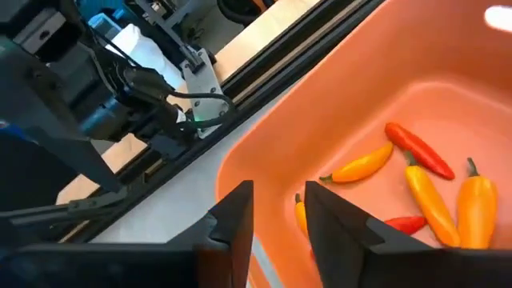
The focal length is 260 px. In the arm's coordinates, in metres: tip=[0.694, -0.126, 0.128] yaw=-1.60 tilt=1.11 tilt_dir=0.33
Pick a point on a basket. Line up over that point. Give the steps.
Basket: at (320, 120)
Going straight down, the gripper lands at: (362, 248)
Offset right in the picture ≈ 0.001 m
Offset up in the picture ≈ 0.089 m
Picture right, in the arm's axes = (cos(yaw), sin(yaw)) = (cos(-1.60), sin(-1.60)) = (-0.029, -1.000)
Picture up, in the arm's axes = (-sin(yaw), cos(yaw)) = (1.000, -0.029)
Move = offset right × picture right + offset up × picture up = 0.001 × (-0.029, -1.000) + 0.089 × (1.000, -0.029) = (0.089, -0.004) m
Target = tip + move = (0.694, -0.126) + (0.089, -0.004) = (0.783, -0.130) m
Length of the move = √(0.089² + (-0.004)²) = 0.089 m
Lined up to begin with (within 0.02 m)? 0.089 ≥ 0.02, so no
